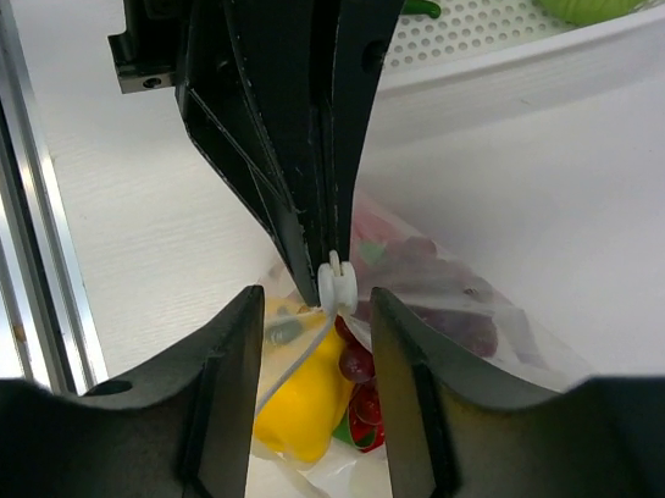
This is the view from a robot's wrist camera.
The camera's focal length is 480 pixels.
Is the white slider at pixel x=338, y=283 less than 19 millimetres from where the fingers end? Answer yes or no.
Yes

